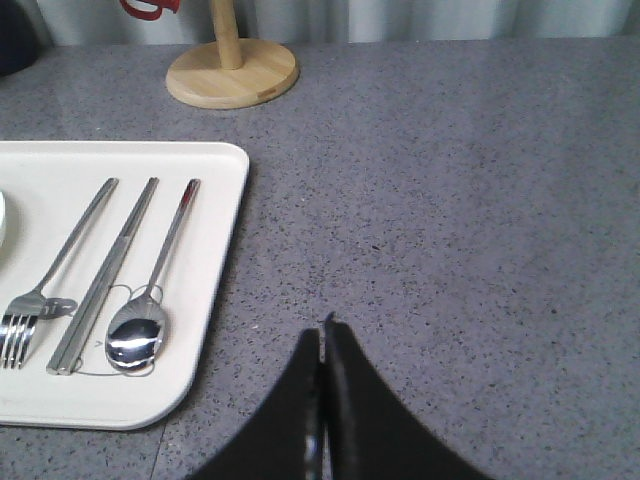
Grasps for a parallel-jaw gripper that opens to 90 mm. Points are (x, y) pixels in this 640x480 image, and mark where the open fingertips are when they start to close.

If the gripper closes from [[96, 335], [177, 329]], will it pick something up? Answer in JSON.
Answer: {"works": true}

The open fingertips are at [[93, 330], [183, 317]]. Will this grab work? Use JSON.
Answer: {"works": true}

